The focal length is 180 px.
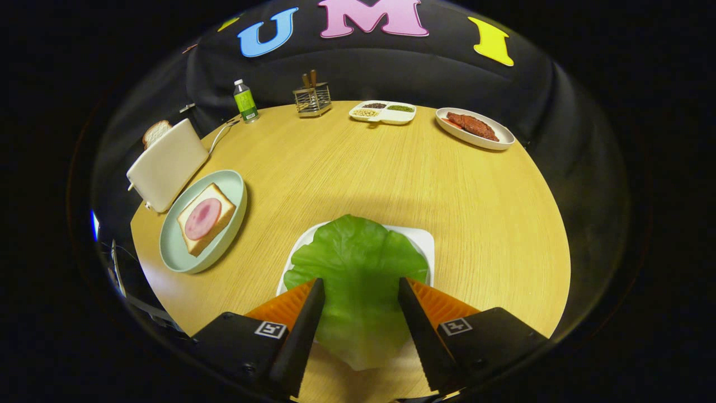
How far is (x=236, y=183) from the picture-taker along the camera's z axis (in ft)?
0.830

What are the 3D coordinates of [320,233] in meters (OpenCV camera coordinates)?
(-0.042, 0.027, 0.172)

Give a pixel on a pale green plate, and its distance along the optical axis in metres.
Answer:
(235, 184), 0.255 metres

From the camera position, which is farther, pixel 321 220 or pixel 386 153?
pixel 386 153

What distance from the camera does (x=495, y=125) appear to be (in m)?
0.334

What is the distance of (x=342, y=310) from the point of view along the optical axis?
0.128 m

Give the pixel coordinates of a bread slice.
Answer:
[155,133]

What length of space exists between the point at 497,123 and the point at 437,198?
0.350m

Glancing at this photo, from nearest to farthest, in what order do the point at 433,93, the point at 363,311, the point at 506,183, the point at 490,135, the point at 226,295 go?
1. the point at 363,311
2. the point at 226,295
3. the point at 506,183
4. the point at 490,135
5. the point at 433,93

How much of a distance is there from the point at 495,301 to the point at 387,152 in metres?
0.299

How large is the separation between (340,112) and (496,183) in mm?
441

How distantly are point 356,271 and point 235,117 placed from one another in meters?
1.020

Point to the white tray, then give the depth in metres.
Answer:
(422,241), 0.186 metres

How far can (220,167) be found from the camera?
32.9cm

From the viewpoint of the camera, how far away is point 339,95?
1.819ft

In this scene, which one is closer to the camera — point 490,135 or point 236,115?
point 490,135

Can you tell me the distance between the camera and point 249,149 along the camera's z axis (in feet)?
1.186

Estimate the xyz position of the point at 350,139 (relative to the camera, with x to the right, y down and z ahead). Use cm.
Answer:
(-2.6, -15.6, 33.9)

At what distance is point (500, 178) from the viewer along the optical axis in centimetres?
25.0

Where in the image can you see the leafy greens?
(358, 269)

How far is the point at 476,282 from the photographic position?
0.155 meters
